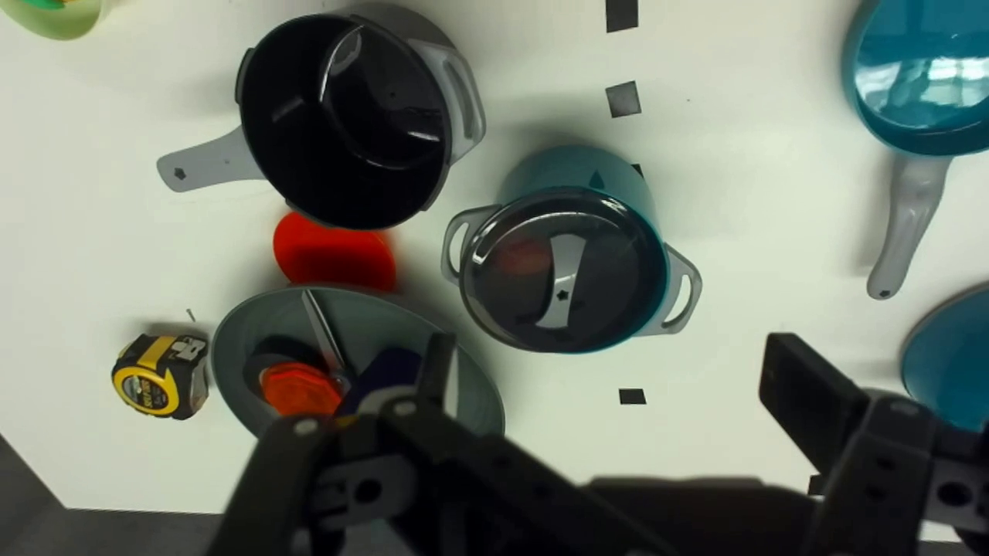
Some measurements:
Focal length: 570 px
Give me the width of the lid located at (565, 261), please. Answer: 11.4 centimetres.
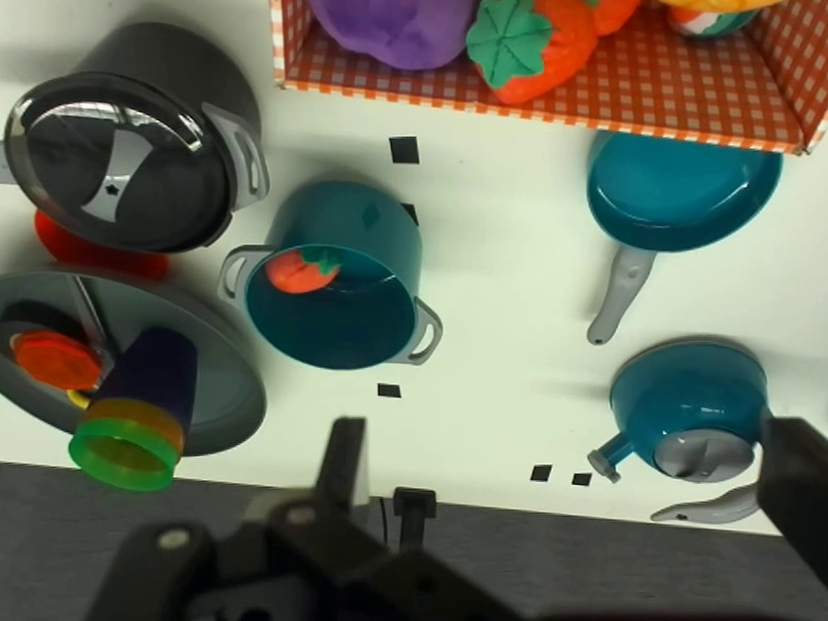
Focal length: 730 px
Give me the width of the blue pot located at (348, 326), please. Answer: 14.1 centimetres.
